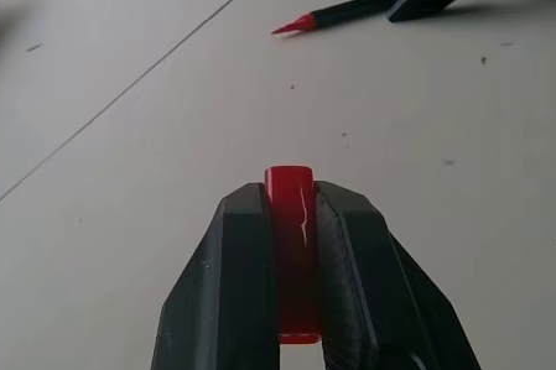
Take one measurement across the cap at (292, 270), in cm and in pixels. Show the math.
Real span ≈ 3.3 cm
Opposite edges: (289, 165), (295, 343)
Apparent span = √((295 - 289)² + (343 - 165)²) = 178 px
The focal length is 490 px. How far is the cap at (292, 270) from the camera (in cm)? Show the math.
Depth = focal length × real span / apparent span = 490 × 3.3 / 178 = 9.1 cm
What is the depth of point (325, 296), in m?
0.078
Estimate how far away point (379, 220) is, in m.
0.076
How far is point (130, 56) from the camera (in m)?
0.337
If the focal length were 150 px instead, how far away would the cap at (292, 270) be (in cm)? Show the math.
Depth = focal length × real span / apparent span = 150 × 3.3 / 178 = 2.8 cm
